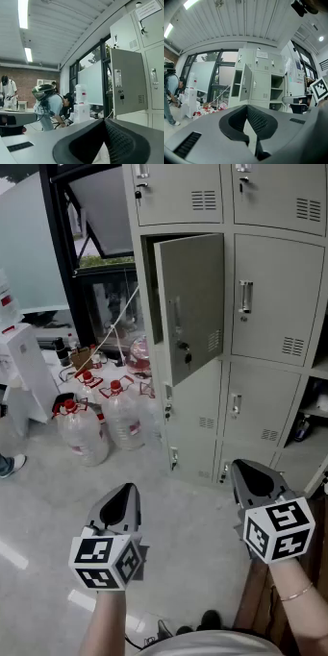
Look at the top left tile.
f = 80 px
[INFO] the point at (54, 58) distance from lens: 430.3 cm
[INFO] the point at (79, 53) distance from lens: 333.7 cm
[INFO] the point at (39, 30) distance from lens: 228.1 cm
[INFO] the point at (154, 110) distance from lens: 38.1 cm
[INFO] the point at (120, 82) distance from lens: 43.7 cm
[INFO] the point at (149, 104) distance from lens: 41.3 cm
